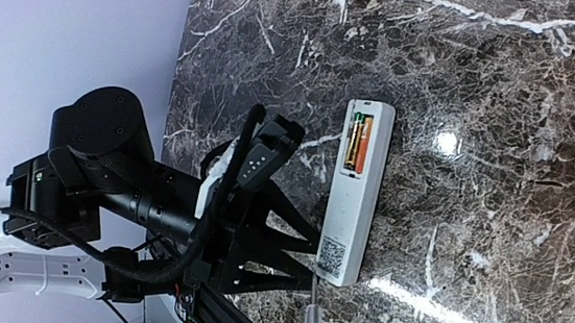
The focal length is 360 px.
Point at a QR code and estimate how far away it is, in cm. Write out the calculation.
Position in the image: (332, 254)
Edge pixels: (326, 272), (335, 242)
Size in the image = sqrt((335 - 326)**2 + (272 - 242)**2) = 31 px
Physical size ~ 2.7 cm
Distance = focal length * physical size / size in the image = 360 * 2.7 / 31 = 31.4 cm
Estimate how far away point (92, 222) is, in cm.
26.2
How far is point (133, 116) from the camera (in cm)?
20.5
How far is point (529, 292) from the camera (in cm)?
18.8
